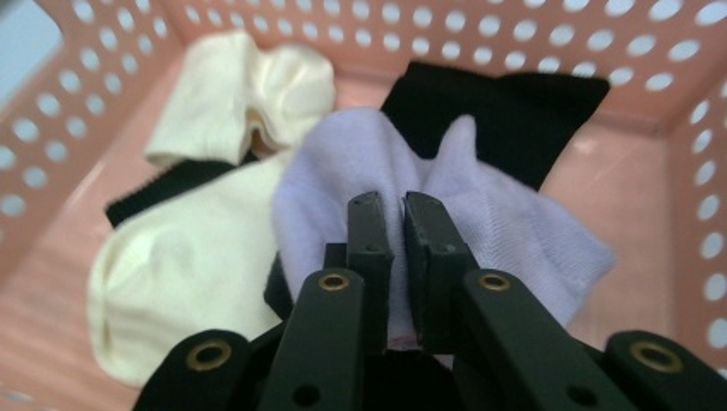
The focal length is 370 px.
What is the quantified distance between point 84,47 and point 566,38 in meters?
0.22

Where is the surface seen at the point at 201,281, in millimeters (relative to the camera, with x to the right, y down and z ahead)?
(-62, 29, 143)

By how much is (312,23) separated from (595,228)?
0.16 metres

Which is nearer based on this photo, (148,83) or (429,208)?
(429,208)

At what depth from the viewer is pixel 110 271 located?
14.5 centimetres

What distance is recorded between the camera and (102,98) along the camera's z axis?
0.18m

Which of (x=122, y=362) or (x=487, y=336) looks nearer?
(x=487, y=336)

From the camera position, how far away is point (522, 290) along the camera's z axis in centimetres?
6.8

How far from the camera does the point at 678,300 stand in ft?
0.44

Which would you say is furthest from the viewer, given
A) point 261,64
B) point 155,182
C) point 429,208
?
point 261,64

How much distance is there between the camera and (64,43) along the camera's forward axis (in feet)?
0.54

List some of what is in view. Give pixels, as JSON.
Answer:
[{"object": "lilac sock", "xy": [446, 201]}]

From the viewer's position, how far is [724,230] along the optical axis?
12.3cm

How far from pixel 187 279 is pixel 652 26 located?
0.663ft

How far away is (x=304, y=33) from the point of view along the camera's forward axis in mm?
194

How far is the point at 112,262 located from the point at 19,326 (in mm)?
55

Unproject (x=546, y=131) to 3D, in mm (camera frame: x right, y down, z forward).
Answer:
(82, -33, 164)

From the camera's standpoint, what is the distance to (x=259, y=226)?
0.15 meters
